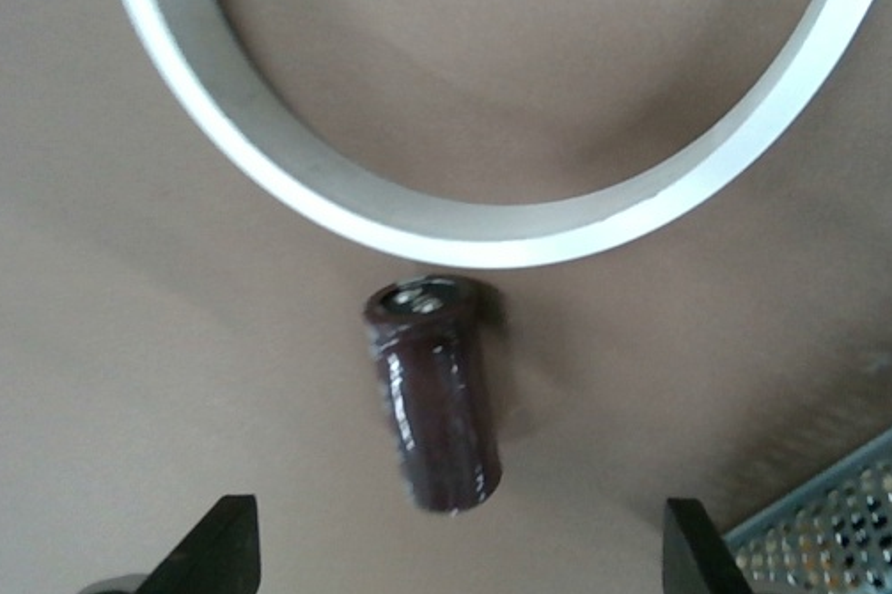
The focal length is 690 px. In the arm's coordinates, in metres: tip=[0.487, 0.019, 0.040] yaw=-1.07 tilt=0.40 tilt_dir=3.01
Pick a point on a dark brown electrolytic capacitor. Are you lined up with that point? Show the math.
Dark brown electrolytic capacitor: at (421, 321)
Going straight down, the gripper lands at: (496, 447)
Gap right in the image ≈ -0.017 m
Gap up in the image ≈ 0.042 m
Image right, in the arm's axes = (cos(yaw), sin(yaw)) = (cos(-1.07), sin(-1.07)) = (0.480, -0.877)
Image up, in the arm's axes = (-sin(yaw), cos(yaw)) = (0.877, 0.480)
Move = gap right × image right + gap up × image up = -0.017 × (0.480, -0.877) + 0.042 × (0.877, 0.480) = (0.029, 0.035) m
New position = tip + move = (0.487, 0.019) + (0.029, 0.035) = (0.516, 0.054) m
Length of the move = √(0.029² + 0.035²) = 0.045 m
Lined up (within 0.02 m)? 0.045 ≥ 0.02, so no
